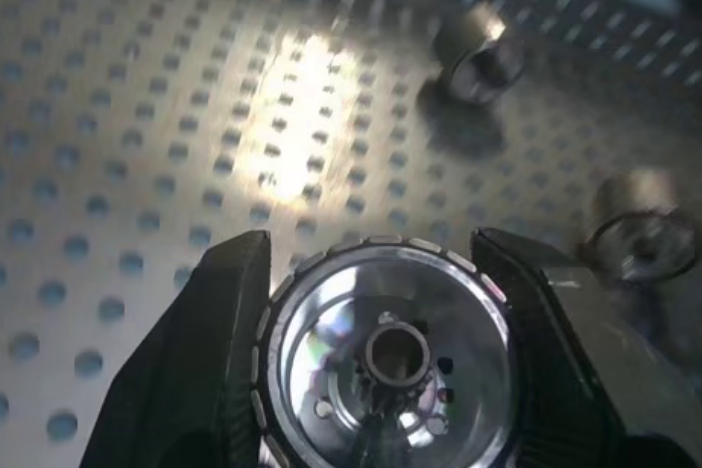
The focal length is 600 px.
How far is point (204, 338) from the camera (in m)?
0.074
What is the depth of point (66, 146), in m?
0.186
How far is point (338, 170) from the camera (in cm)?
21.6
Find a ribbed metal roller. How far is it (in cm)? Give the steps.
Position in the image: (388, 388)
Edge pixels: (254, 381), (517, 381)
Span in pixels = 517 - 254 = 263 px
Actual span ≈ 3.6 cm
Depth = focal length · actual span / span in pixels = 600 · 3.6 / 263 = 8.2 cm
